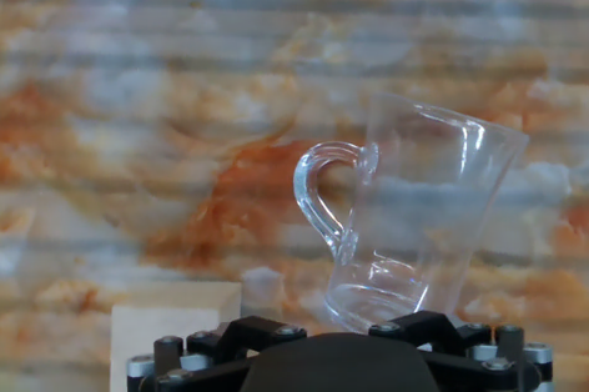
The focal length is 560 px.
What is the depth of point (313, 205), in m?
0.367
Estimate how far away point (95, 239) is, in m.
0.373
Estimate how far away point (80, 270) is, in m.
0.374
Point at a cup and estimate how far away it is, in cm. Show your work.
Location: (432, 161)
Opposite edges: (337, 324), (433, 107)
Apparent size = √((433 − 337)² + (324 − 107)²) = 237 px
Physical size ≈ 15.4 cm
Depth = focal length × physical size ÷ apparent size = 560 × 15.4 ÷ 237 = 36.4 cm
